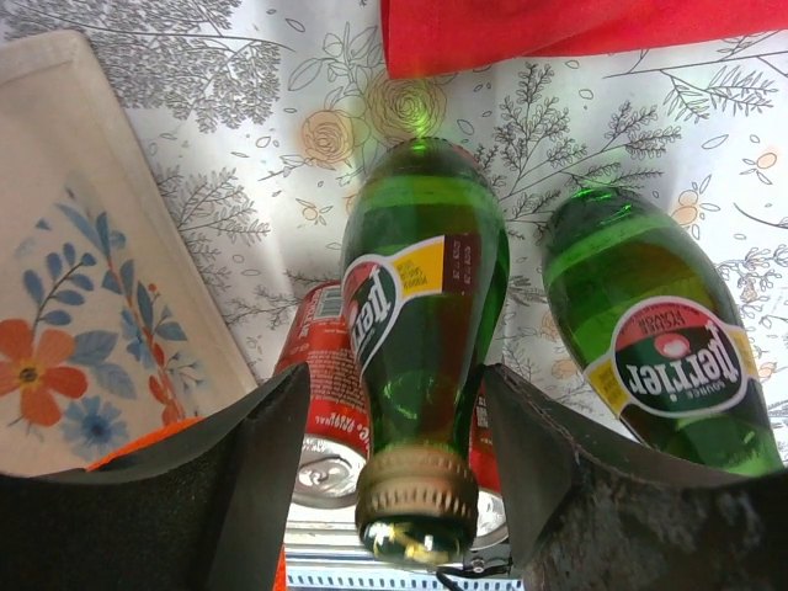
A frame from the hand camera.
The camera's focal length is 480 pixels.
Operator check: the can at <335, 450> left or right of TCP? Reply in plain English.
Relative to the gripper, the can at <335, 450> is on the left.

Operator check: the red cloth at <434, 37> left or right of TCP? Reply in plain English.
Relative to the gripper, the red cloth at <434, 37> is on the right.

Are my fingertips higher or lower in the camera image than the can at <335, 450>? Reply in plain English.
In the camera image, the fingertips appear higher than the can at <335, 450>.

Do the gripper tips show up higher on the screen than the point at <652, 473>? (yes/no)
Yes.

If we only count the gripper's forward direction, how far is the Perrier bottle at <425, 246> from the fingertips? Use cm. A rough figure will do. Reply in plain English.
The along-axis distance from the fingertips to the Perrier bottle at <425, 246> works out to 3 cm.

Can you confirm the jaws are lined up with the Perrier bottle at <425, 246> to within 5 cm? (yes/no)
Yes

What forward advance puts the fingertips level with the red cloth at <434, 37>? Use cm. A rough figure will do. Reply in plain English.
Along the tool axis, the red cloth at <434, 37> sits beyond the tool tip by 13 cm.

